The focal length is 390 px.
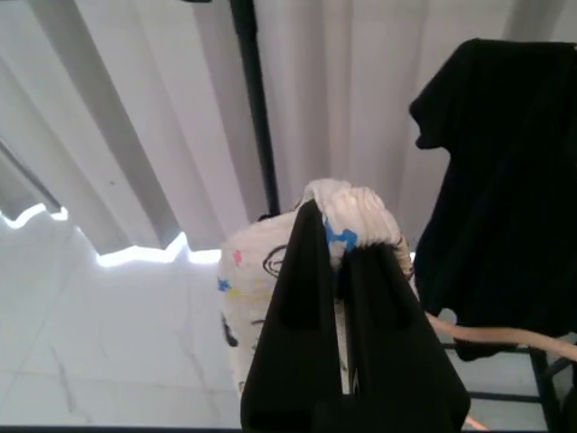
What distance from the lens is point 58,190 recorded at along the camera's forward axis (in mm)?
1309

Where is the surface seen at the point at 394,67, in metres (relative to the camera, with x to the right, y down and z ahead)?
(0.241, -0.338, 0.881)

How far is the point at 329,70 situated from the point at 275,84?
139 mm

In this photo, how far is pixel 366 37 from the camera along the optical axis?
830 mm

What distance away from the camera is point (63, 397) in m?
1.22

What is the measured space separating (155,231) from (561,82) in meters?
1.28

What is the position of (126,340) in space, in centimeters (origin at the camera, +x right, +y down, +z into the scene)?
(-53.7, 41.3, 130.2)

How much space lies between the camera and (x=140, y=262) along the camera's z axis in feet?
4.77

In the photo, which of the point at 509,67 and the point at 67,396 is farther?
the point at 67,396

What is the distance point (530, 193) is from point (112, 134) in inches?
40.32

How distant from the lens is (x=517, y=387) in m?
1.14

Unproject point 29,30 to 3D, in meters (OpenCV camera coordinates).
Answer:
(-0.569, -0.408, 0.861)

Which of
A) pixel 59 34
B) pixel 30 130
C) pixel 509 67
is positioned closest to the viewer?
pixel 509 67

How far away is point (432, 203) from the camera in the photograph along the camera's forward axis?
1.21m

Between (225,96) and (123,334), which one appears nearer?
(225,96)

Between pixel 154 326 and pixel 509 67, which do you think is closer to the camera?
pixel 509 67

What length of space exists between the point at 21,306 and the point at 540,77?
1632 mm

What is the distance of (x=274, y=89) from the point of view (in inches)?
39.02

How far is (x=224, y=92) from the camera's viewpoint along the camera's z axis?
963 millimetres

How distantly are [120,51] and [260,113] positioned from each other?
0.56 m

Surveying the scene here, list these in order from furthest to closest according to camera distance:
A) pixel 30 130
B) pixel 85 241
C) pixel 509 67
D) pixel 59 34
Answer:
pixel 85 241 → pixel 30 130 → pixel 59 34 → pixel 509 67

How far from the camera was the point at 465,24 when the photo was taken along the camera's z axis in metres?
0.78

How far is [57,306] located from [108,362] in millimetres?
305
